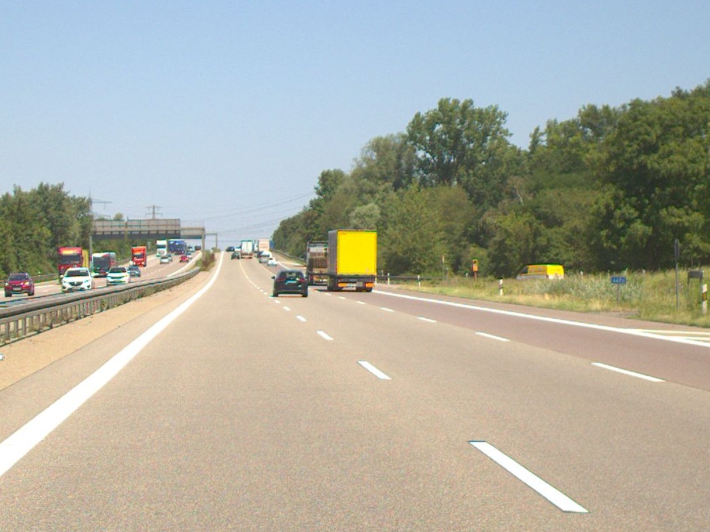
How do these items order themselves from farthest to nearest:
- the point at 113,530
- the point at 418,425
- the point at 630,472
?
1. the point at 418,425
2. the point at 630,472
3. the point at 113,530

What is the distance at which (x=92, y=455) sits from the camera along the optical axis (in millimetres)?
19334

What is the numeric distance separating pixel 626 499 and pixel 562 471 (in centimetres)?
215

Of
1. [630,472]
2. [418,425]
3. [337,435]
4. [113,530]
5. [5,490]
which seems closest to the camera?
[113,530]

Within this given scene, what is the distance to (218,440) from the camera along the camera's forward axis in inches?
827

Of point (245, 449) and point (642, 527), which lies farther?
point (245, 449)

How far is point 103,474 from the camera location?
17.5 m

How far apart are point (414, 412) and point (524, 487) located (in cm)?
856

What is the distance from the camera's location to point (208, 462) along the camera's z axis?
18644mm

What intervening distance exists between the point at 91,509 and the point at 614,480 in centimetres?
444

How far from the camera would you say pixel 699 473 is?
60.5ft

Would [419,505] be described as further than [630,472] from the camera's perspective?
No

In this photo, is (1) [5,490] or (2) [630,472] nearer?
(1) [5,490]

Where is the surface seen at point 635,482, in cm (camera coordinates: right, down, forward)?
(206, 158, 1760)

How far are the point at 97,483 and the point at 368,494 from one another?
2.02 meters

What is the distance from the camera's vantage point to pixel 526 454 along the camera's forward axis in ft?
65.7

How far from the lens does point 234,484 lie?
16.9 meters

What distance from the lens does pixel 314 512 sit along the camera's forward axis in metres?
14.9

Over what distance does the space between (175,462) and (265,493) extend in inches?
99.5

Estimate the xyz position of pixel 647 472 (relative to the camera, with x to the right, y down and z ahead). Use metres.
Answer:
(2.25, 1.58, 18.39)

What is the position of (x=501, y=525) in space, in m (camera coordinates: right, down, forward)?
(0.88, 1.56, 14.44)

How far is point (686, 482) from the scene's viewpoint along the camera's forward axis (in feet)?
57.7

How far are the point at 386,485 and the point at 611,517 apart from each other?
7.77 ft
